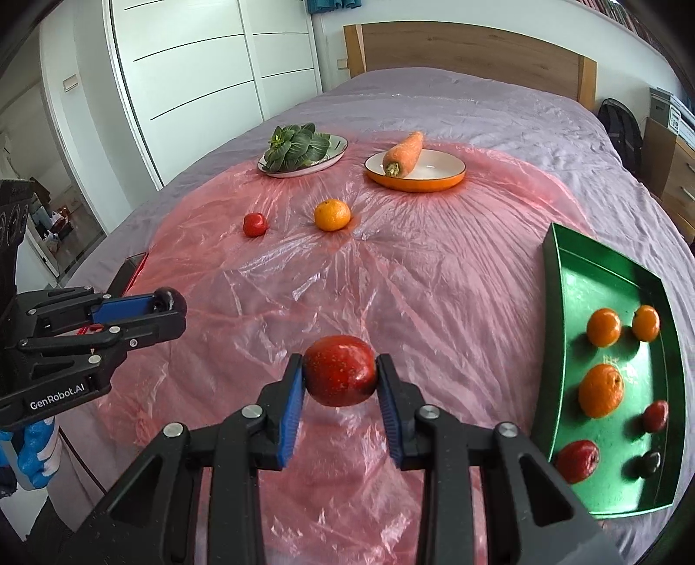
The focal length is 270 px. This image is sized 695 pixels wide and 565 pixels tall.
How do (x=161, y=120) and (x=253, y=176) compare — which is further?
(x=161, y=120)

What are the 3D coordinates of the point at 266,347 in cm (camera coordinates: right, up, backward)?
(-6.0, -4.6, -21.3)

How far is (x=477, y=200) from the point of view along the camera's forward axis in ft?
1.06

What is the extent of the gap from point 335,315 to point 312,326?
0.02 meters

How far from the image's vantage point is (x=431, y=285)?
0.23 meters

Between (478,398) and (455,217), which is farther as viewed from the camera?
(455,217)

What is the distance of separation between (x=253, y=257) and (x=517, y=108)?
1154 millimetres

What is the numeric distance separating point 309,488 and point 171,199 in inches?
23.88

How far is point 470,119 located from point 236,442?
899 mm

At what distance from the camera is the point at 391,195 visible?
14.03 inches

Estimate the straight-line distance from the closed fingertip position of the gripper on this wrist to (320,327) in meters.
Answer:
0.09

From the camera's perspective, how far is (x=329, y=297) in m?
0.24

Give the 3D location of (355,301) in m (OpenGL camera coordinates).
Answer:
(0.015, -0.008, -0.235)

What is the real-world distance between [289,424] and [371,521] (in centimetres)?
10.0

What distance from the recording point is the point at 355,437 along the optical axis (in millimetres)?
161

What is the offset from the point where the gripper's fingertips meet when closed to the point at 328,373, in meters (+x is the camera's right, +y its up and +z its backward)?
(-0.006, 0.004, 0.025)

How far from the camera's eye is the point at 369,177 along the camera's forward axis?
405 millimetres

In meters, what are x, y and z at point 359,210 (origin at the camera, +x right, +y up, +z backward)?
(0.026, 0.106, -0.337)

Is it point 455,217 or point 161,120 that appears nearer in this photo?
point 455,217

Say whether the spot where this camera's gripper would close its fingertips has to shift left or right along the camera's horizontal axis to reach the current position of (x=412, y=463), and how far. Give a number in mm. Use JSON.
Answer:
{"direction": "right", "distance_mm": 21}

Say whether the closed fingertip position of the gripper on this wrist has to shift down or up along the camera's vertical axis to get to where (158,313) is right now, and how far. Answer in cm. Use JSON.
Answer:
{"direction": "up", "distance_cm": 2.4}

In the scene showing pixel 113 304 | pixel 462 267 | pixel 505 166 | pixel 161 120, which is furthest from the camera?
pixel 161 120

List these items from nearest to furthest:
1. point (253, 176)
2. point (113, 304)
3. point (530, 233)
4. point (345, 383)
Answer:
point (345, 383)
point (113, 304)
point (530, 233)
point (253, 176)

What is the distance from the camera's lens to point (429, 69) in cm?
96.0

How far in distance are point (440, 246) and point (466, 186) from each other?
170 millimetres

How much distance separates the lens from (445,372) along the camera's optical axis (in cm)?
18.0

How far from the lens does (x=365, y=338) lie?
209mm
